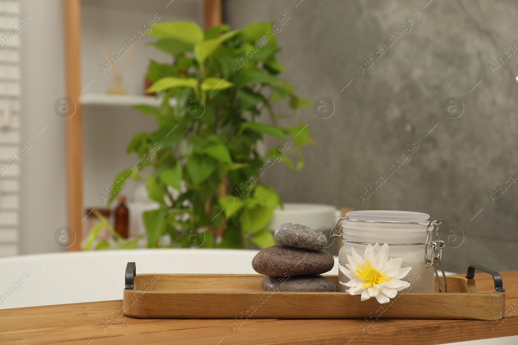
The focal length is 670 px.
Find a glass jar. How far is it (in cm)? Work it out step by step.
Pixel: (392, 236)
Edges: (342, 223), (432, 265)
Size in the image = sqrt((432 - 342)**2 + (265 - 223)**2) = 99 px
Actual size ~ 10.6 cm
Depth = focal length * actual size / size in the image = 670 * 10.6 / 99 = 71.7 cm
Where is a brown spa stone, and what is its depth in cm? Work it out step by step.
Pixel: (291, 262)
Edges: (252, 262), (333, 262)
Size in the image = 333 - 252 = 81 px
Actual size ~ 8.9 cm
Depth = focal length * actual size / size in the image = 670 * 8.9 / 81 = 73.6 cm
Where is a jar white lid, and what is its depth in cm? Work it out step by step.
Pixel: (389, 216)
Edges: (346, 214), (429, 216)
Size in the image = sqrt((429 - 346)**2 + (216 - 214)**2) = 83 px
Actual size ~ 9.1 cm
Depth = focal length * actual size / size in the image = 670 * 9.1 / 83 = 73.5 cm
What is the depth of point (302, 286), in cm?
71.6
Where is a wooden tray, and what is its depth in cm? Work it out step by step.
Pixel: (296, 304)
Edges: (125, 296), (503, 304)
Size in the image = sqrt((503 - 125)**2 + (304 - 296)**2) = 378 px
Actual size ~ 38.8 cm
Depth = focal length * actual size / size in the image = 670 * 38.8 / 378 = 68.8 cm
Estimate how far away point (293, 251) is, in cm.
73.9
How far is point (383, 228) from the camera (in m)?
0.711
